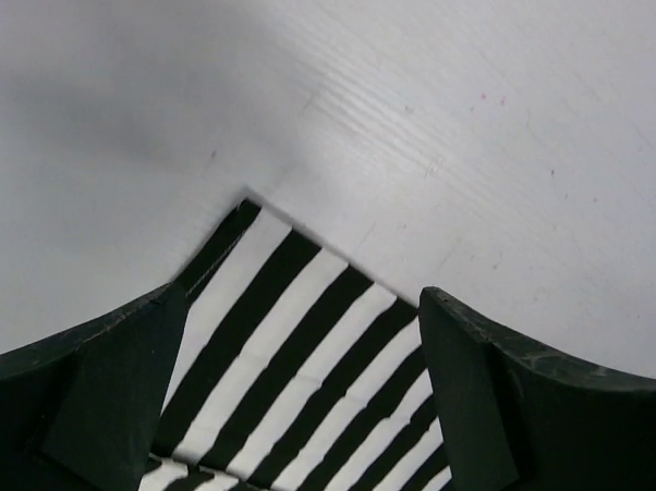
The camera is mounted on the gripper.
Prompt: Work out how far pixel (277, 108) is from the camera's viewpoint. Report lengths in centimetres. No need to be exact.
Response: 19

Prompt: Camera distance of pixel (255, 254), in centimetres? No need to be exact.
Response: 22

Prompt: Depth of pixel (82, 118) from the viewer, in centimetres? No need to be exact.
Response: 17

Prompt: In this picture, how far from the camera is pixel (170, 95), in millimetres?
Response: 178

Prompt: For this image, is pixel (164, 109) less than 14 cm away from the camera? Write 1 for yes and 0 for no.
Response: 0

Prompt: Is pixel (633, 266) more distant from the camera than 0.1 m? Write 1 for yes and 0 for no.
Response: 1

